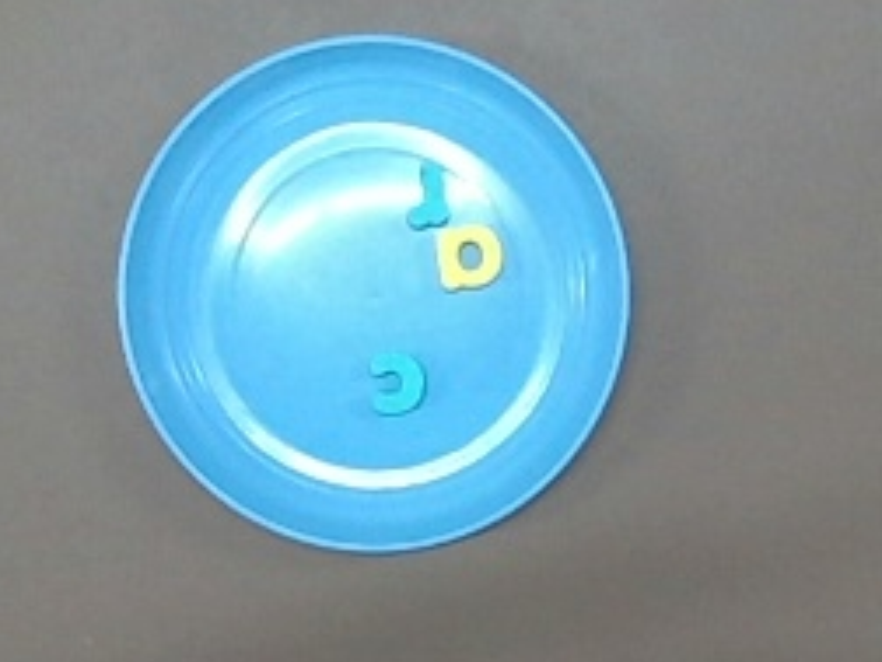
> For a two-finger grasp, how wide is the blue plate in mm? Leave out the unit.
198
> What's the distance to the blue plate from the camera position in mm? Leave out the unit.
540
